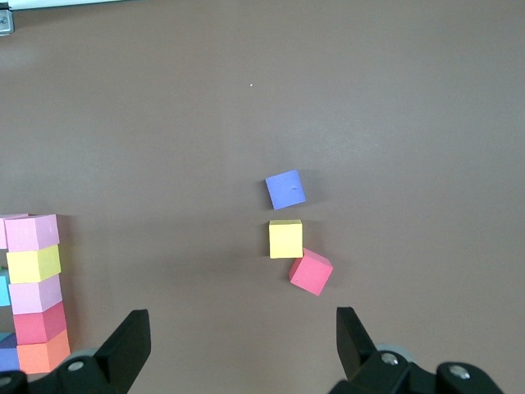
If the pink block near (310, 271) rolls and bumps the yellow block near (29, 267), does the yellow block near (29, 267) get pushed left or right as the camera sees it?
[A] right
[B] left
B

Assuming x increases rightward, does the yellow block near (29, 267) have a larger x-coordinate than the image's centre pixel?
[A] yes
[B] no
B

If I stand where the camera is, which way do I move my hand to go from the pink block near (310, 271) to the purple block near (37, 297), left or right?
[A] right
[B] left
B

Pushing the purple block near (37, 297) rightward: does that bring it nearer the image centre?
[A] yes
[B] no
A

